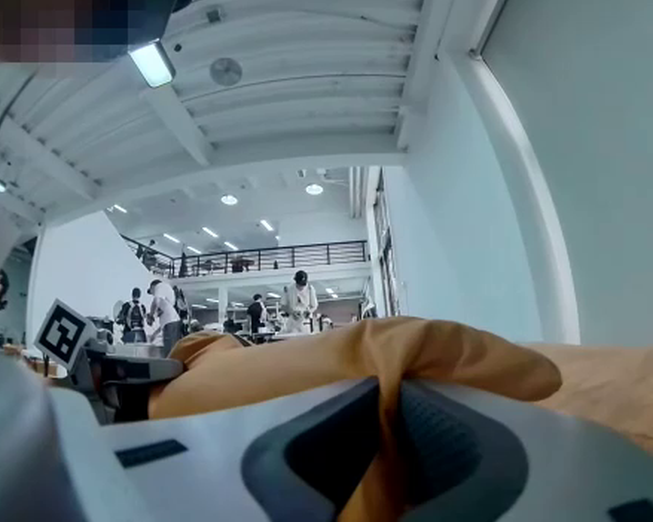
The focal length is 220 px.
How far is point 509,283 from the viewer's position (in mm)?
664

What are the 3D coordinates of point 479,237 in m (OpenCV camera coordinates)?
(0.690, -0.115, 0.863)

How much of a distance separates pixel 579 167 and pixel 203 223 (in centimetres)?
579.4

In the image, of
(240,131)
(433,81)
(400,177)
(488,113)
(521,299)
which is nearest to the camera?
(521,299)

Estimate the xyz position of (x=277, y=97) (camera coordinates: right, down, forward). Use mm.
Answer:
(-459, -1306, 1643)

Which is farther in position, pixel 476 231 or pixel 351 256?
pixel 351 256

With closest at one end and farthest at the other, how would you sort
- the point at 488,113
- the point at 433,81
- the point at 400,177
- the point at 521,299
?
the point at 521,299
the point at 488,113
the point at 433,81
the point at 400,177

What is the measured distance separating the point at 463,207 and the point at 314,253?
3.767 meters

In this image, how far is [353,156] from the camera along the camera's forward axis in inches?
78.70

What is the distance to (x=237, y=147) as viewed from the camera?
210.1cm

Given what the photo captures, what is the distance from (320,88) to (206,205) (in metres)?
4.329

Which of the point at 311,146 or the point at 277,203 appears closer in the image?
the point at 311,146

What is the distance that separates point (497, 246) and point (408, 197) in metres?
1.451

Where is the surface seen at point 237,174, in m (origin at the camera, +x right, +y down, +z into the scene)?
(-0.909, -0.841, 2.199)

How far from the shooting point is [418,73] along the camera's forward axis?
3.883 ft

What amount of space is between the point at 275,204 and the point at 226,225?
45.01 inches

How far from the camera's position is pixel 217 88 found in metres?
1.496

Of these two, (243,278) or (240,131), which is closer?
(240,131)

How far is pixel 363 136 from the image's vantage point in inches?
78.54

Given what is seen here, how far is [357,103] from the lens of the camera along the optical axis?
66.57 inches

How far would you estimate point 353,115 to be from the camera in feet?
6.014

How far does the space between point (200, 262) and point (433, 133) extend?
5467 millimetres

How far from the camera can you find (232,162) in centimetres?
207.4
